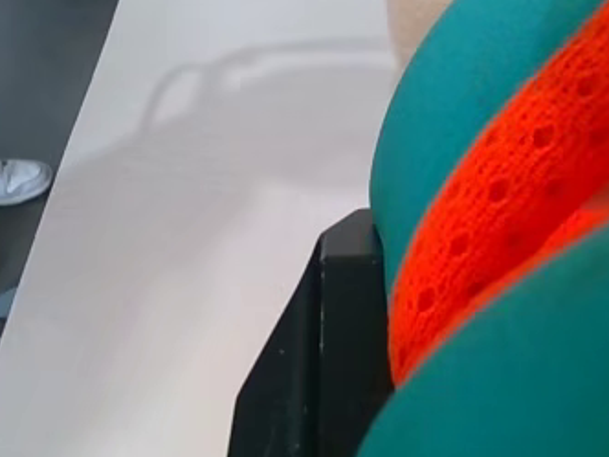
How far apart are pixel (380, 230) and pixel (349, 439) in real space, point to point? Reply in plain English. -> The actual distance between pixel (380, 230) and pixel (349, 439) is close to 0.022 m.
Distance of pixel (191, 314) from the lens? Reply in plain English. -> In this image, the depth of pixel (191, 314) is roughly 0.304 m.
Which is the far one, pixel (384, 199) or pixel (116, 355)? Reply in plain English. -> Depth comparison of pixel (384, 199) and pixel (116, 355): the farther is pixel (116, 355).
